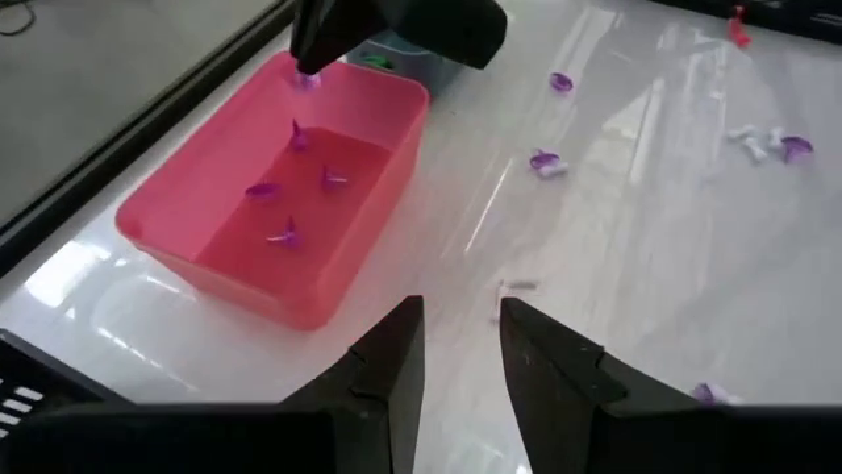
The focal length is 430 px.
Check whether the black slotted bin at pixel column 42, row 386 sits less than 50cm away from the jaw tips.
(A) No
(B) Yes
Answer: B
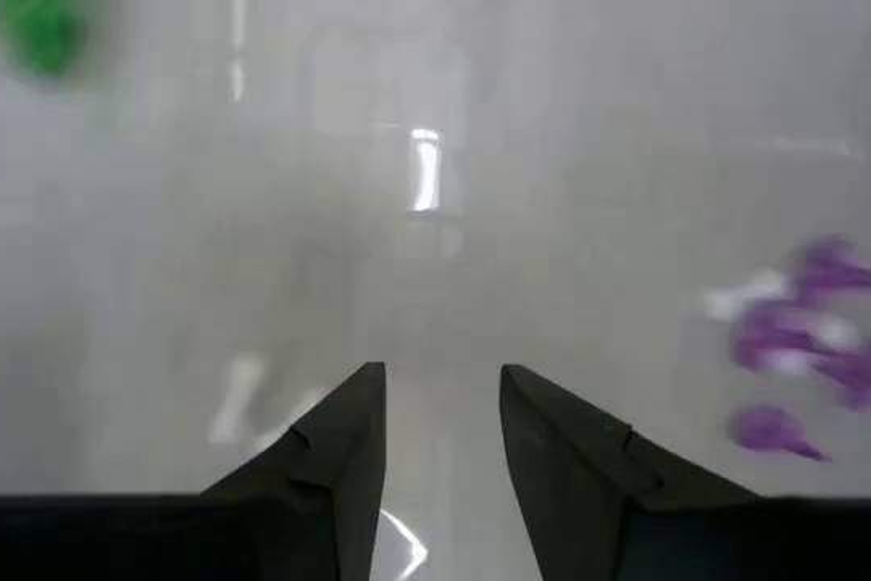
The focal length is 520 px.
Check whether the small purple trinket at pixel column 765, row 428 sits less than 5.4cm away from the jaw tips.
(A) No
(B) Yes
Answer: A
